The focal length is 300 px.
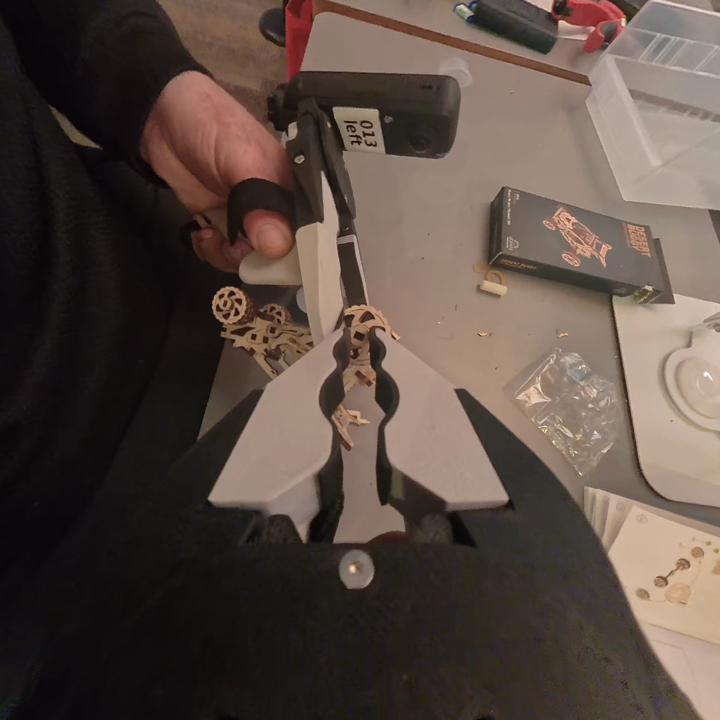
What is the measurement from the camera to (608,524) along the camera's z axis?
239 mm

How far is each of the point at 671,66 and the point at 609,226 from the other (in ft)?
1.014

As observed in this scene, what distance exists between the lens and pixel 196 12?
1395mm

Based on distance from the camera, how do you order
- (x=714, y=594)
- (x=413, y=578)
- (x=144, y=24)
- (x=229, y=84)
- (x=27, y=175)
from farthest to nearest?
(x=229, y=84)
(x=714, y=594)
(x=144, y=24)
(x=27, y=175)
(x=413, y=578)

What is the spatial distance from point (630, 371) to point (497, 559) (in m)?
0.361

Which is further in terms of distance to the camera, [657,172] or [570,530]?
[657,172]

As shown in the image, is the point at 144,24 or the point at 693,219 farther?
the point at 693,219

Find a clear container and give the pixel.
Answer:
(662, 97)

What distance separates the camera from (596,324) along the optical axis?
32.5cm

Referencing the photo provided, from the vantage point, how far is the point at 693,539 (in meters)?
0.220

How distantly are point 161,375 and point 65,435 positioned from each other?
0.081 m

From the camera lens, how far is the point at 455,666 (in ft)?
0.131

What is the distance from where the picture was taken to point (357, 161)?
0.344 metres

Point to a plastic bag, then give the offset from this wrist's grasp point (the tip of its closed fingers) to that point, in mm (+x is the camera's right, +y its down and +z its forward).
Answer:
(565,409), offset (187, 60, 124)

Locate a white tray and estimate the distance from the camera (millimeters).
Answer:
(681, 389), 303 millimeters

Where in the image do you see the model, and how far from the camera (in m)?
(257, 331), 0.188 m

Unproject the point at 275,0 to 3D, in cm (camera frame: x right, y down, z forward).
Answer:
(-42.2, -180.3, 151.4)

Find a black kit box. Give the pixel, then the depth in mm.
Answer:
(576,241), 323 mm

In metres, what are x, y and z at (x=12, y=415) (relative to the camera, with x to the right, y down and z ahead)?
(-0.149, 0.024, 0.130)

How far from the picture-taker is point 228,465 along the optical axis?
0.071 meters

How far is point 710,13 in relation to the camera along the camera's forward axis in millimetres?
371

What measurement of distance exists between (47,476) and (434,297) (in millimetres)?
307
